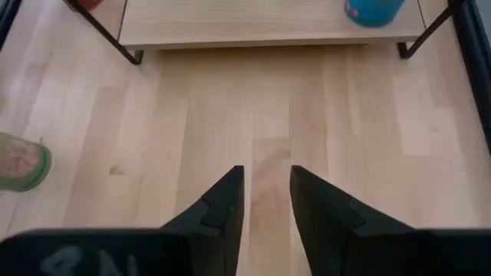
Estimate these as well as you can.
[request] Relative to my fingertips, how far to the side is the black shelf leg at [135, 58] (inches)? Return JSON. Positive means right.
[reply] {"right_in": -6.9}
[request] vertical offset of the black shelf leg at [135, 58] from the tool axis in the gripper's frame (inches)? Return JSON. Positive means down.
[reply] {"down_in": -1.4}
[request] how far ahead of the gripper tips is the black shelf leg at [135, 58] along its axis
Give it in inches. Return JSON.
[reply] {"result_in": 11.5}
